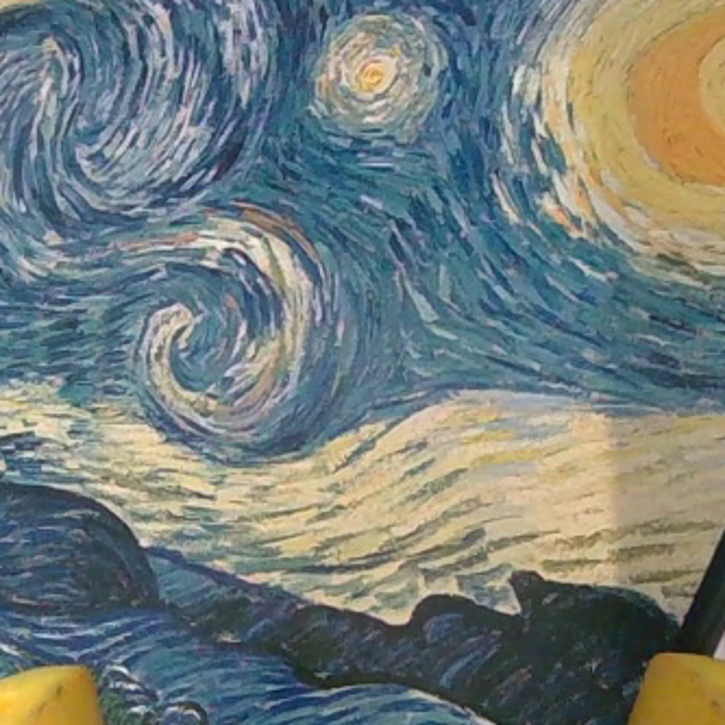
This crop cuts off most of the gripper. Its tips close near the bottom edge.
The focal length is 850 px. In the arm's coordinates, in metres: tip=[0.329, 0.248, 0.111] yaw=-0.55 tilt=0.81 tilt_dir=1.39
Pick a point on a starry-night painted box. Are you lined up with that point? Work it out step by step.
Starry-night painted box: at (323, 292)
Spot straight below the gripper: (402, 699)
Error right in the picture: about -0.009 m
Error up in the picture: about 0.053 m
Picture right, in the arm's axes = (cos(yaw), sin(yaw)) = (cos(-0.55), sin(-0.55)) = (0.853, -0.523)
Picture up, in the arm's axes = (-sin(yaw), cos(yaw)) = (0.523, 0.853)
Move = error right * picture right + error up * picture up = -0.009 * (0.853, -0.523) + 0.053 * (0.523, 0.853) = (0.020, 0.050) m
Goal = tip + move = (0.329, 0.248) + (0.020, 0.050) = (0.349, 0.298) m
Length of the move = sqrt(0.020^2 + 0.050^2) = 0.054 m
Lined up (within 0.02 m)? 0.054 >= 0.02, so no
